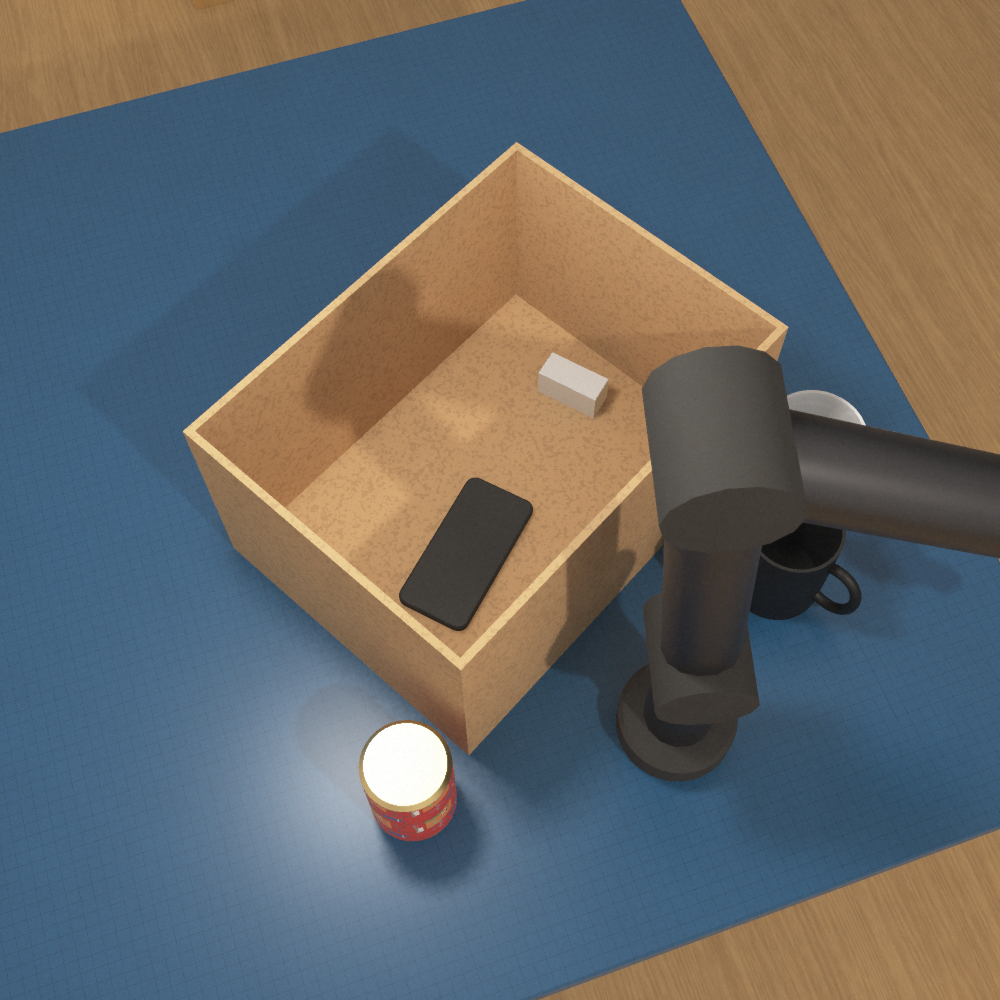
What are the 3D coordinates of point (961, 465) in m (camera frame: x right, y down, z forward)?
(0.258, -0.019, 0.735)

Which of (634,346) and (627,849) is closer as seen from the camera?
(627,849)

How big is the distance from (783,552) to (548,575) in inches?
13.20

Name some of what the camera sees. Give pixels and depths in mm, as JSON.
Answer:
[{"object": "phone", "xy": [466, 554], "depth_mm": 1224}]

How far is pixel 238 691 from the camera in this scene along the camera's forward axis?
3.859 feet

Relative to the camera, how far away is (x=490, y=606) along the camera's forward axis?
120.9cm

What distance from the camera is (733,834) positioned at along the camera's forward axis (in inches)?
43.96

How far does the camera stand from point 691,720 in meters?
1.01

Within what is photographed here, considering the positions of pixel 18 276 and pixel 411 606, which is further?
pixel 18 276

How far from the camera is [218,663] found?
3.899ft

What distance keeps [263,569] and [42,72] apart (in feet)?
5.50

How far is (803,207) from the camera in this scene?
233.3 cm

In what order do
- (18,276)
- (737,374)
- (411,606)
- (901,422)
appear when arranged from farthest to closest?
1. (18,276)
2. (901,422)
3. (411,606)
4. (737,374)

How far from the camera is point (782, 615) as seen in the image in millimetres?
1195

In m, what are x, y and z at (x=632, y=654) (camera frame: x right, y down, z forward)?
(0.120, 0.140, 1.190)

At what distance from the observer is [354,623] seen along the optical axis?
109.7 cm

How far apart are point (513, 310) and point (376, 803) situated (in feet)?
1.83

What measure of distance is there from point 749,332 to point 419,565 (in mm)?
365
